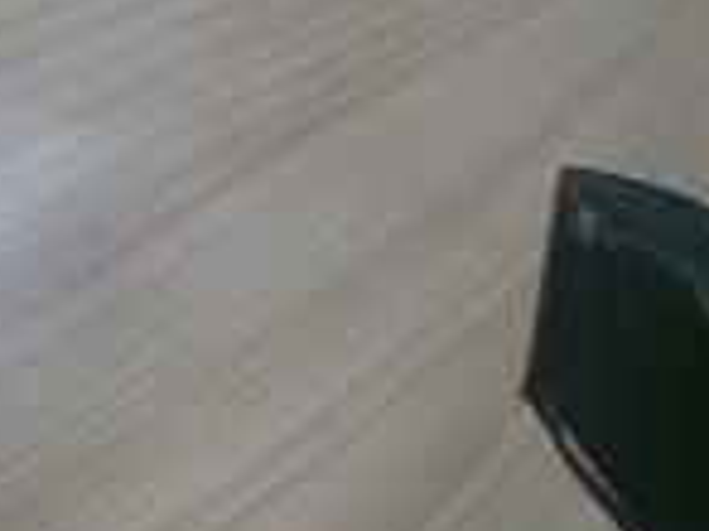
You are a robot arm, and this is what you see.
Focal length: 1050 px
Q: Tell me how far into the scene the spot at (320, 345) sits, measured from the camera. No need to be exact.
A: Approx. 19 cm.
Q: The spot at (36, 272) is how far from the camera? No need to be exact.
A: Approx. 16 cm.
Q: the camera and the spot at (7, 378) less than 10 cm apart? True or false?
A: False.
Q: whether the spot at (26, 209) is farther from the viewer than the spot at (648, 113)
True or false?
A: False.
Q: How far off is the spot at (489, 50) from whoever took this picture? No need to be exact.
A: Approx. 25 cm.
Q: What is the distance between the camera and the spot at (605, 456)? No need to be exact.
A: Approx. 10 cm.
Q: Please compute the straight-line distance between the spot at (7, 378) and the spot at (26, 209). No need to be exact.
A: Approx. 3 cm.
